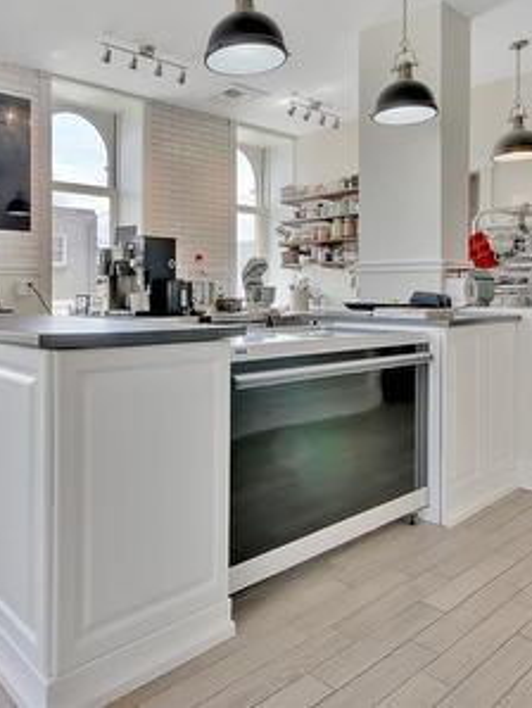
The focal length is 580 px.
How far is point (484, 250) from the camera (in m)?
4.29
